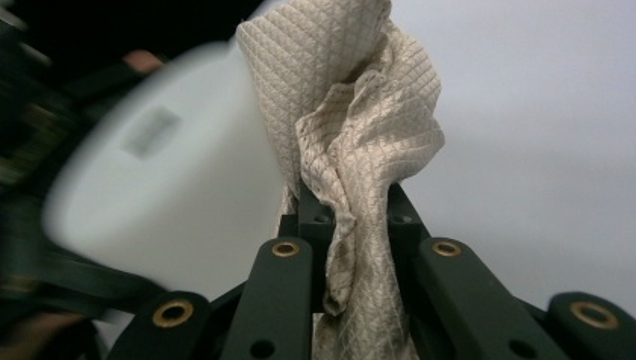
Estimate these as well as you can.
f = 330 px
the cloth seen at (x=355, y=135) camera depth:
8.8 cm.
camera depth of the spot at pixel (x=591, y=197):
13.8 cm.
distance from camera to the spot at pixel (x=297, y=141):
9.6 cm.
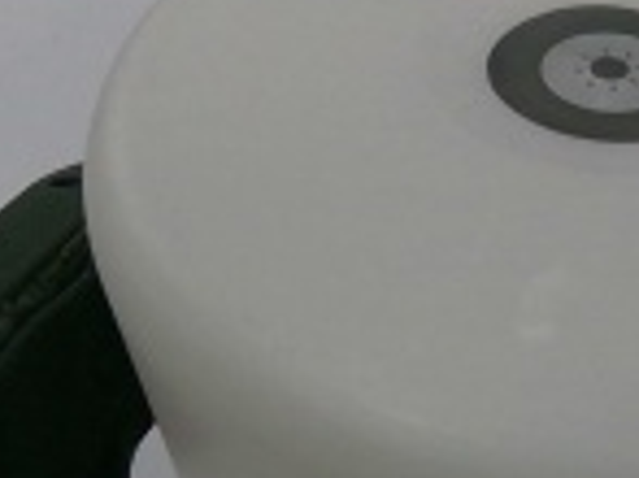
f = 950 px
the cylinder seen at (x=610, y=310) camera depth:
5.2 cm.
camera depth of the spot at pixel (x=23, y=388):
7.6 cm.
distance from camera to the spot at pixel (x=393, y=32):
7.2 cm.
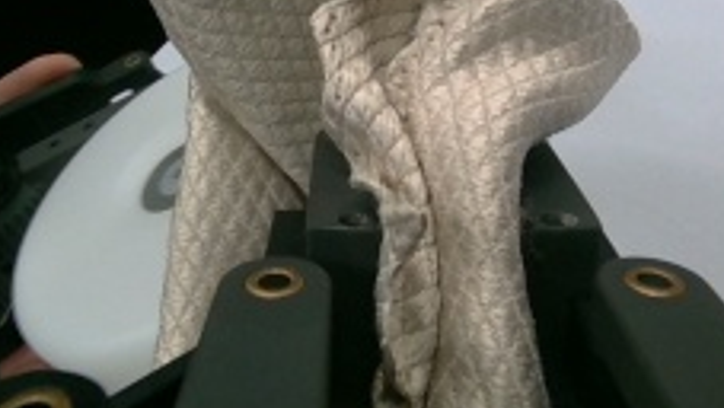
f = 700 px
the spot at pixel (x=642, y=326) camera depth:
6.6 cm.
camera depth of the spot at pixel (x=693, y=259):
20.5 cm.
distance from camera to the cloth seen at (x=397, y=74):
8.9 cm.
